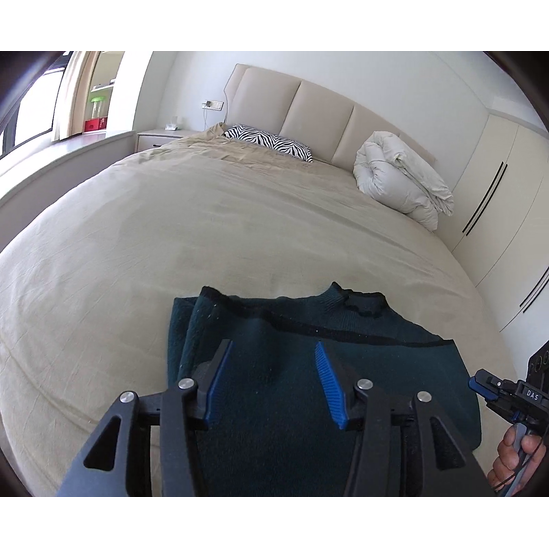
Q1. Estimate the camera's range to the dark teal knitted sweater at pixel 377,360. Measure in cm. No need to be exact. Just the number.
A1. 24

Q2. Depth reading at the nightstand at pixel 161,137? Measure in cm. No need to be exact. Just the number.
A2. 114

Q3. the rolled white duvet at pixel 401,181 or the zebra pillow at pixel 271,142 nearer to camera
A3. rolled white duvet

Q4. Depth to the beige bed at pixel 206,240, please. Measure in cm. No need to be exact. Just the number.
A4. 29

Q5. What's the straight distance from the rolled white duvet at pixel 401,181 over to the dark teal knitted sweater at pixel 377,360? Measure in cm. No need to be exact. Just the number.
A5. 117

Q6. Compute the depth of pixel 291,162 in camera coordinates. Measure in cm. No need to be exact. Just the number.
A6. 104

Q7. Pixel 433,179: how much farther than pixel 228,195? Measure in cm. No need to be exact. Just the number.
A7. 46

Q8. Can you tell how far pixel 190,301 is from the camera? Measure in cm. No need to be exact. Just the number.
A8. 20

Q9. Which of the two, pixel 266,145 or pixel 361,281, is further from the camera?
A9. pixel 266,145

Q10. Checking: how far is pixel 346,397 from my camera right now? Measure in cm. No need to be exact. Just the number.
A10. 7

